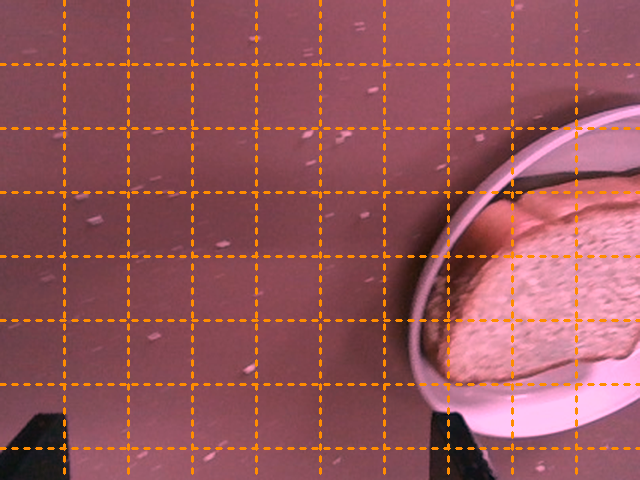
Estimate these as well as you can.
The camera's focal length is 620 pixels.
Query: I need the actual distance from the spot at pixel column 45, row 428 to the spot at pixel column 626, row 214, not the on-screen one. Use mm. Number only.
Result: 250
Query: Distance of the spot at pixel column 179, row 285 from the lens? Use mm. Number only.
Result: 272
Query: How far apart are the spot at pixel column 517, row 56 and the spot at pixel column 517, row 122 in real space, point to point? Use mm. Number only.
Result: 31
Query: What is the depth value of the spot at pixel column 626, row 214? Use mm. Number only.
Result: 280
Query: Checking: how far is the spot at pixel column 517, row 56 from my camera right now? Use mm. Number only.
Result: 258
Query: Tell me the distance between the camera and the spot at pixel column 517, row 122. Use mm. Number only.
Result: 276
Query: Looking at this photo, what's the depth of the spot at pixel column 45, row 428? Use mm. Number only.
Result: 139
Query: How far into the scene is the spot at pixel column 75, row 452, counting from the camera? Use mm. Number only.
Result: 307
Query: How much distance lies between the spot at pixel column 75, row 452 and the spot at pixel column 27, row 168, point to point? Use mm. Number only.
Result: 157
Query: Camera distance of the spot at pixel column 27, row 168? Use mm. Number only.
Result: 223
